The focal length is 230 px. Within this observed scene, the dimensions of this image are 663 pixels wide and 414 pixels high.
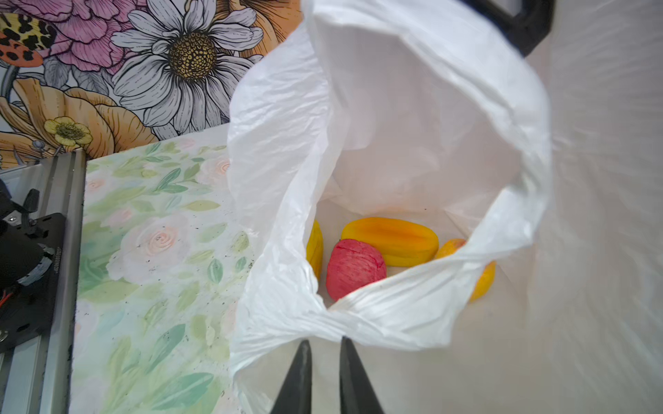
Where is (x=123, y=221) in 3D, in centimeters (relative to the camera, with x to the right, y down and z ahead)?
(-31.5, 0.3, 36.4)

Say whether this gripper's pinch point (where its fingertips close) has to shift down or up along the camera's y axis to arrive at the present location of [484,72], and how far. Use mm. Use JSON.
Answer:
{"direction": "up", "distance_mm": 88}

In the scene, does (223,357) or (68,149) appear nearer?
(223,357)

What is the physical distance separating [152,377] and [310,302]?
0.227 metres

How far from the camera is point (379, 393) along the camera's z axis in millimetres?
219

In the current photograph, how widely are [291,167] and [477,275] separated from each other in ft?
0.377

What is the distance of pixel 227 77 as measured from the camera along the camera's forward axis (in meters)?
0.569

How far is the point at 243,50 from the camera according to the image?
1.828 feet

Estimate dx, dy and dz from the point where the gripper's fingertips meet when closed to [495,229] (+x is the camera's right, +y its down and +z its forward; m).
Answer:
(0.061, -0.047, -0.013)

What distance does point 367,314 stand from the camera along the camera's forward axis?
10.6 cm

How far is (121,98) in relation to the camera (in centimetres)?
48.6

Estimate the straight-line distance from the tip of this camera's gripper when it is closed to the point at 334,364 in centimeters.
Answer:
16.7

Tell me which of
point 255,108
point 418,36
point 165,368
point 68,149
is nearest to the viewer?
point 418,36

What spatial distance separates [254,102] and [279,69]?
0.86 inches

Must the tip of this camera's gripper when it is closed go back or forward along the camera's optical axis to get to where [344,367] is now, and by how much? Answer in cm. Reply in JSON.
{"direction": "back", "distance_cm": 1.9}

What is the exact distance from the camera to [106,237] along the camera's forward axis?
343 millimetres

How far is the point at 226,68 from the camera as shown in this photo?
55.6 cm

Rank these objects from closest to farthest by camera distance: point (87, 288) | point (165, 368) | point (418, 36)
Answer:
point (418, 36) < point (165, 368) < point (87, 288)

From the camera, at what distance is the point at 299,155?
0.489 feet

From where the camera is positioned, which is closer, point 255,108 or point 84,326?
point 255,108

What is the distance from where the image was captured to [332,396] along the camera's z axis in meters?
0.218

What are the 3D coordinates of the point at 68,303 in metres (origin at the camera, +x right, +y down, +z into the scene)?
(-0.307, 0.094, 0.277)

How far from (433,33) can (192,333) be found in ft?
1.008

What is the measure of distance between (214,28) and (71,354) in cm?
58.4

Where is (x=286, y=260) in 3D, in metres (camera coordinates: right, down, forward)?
(-0.021, 0.021, 0.124)

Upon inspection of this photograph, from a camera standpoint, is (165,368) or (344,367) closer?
(344,367)

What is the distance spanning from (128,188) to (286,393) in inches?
19.54
